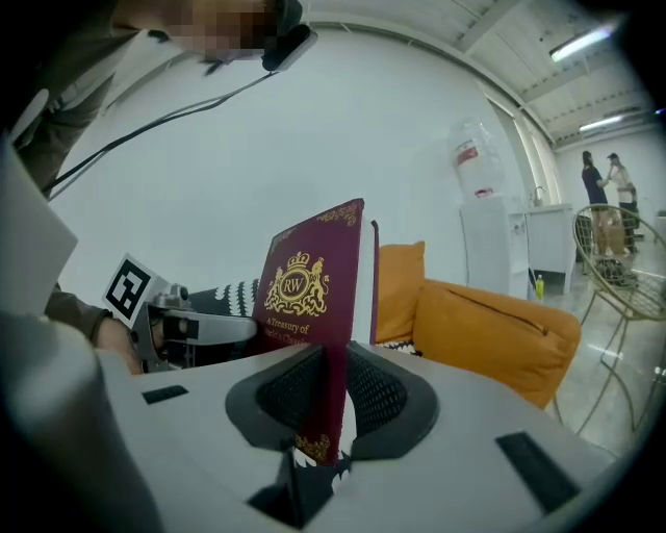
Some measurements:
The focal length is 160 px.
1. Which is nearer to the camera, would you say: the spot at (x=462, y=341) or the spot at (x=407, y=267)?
Of the spot at (x=462, y=341) and the spot at (x=407, y=267), nearest the camera position is the spot at (x=462, y=341).
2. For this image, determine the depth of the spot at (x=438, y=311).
Relative to the camera, the spot at (x=438, y=311) sits at a depth of 331 mm.
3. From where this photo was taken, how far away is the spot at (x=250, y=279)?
The photo places the spot at (x=250, y=279) at a depth of 664 mm.
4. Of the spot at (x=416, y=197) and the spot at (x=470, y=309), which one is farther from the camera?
Checking the spot at (x=470, y=309) against the spot at (x=416, y=197), the farther from the camera turns out to be the spot at (x=416, y=197).
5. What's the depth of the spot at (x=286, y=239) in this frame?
The spot at (x=286, y=239) has a depth from the camera of 177 mm.
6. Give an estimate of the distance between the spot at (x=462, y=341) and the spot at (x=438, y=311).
The 3D distance between the spot at (x=462, y=341) and the spot at (x=438, y=311) comes to 97 mm.
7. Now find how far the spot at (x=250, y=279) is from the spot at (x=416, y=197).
Going straight from the spot at (x=416, y=197) to the spot at (x=250, y=279) covers 916 mm.
